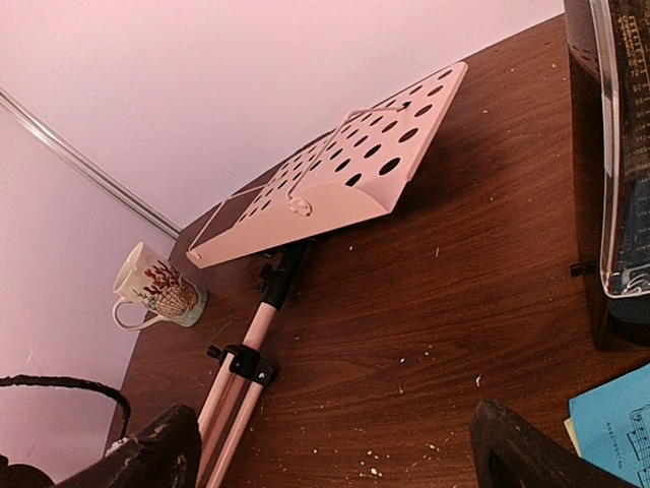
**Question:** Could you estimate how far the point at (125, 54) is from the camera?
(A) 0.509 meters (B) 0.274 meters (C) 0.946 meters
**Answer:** A

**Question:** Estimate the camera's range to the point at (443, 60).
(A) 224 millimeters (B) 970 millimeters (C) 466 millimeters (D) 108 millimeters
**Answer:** C

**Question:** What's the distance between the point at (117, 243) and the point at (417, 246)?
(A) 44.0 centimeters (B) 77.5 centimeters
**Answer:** B

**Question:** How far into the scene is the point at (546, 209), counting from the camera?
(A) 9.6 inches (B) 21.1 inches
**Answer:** A

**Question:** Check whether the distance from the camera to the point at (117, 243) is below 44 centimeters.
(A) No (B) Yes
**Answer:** A

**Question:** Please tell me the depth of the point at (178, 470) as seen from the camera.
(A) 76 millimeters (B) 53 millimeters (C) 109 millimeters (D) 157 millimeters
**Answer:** A

